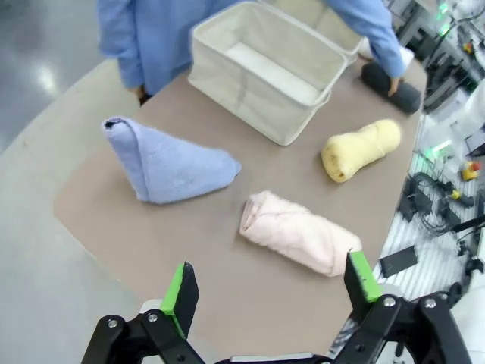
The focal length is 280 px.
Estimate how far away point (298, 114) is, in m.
0.478
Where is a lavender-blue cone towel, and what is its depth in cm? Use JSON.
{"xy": [169, 168], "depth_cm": 38.6}
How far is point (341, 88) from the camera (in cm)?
69.0
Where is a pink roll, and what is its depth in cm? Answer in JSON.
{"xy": [275, 223], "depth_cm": 42.8}
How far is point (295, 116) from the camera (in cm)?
48.3
